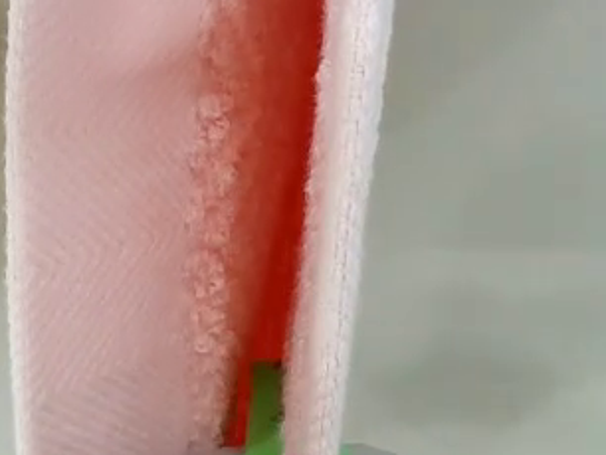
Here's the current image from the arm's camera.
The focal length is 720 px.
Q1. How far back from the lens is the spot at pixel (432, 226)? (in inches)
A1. Around 18.6 inches

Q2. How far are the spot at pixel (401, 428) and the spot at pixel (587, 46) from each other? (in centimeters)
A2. Around 29.7 centimeters

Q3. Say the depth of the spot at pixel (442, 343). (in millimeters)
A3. Around 490 millimeters

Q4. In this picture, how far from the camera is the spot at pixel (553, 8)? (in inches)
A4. Around 16.9 inches

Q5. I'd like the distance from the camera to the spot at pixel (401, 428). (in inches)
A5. Around 20.0 inches

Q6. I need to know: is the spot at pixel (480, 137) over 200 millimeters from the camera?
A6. Yes

